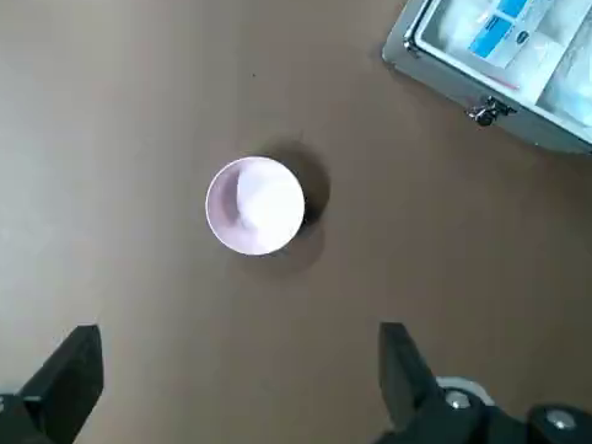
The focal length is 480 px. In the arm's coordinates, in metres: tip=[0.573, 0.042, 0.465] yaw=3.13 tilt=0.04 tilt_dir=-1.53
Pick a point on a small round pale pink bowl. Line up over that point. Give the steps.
Small round pale pink bowl: at (251, 239)
Going straight down, the gripper lands at: (266, 179)
Gap right in the image ≈ -0.020 m
Gap up in the image ≈ -0.074 m
Image right, in the arm's axes = (cos(yaw), sin(yaw)) = (cos(3.13), sin(3.13)) = (-1.000, 0.012)
Image up, in the arm's axes = (-sin(yaw), cos(yaw)) = (-0.012, -1.000)
Move = gap right · image right + gap up · image up = -0.020 · (-1.000, 0.012) + (-0.074) · (-0.012, -1.000) = (0.021, 0.074) m
Goal = tip + move = (0.573, 0.042) + (0.021, 0.074) = (0.594, 0.116) m
Length of the move = √(0.021² + 0.074²) = 0.077 m
Lined up already (within 0.02 m)? 0.077 ≥ 0.02, so no
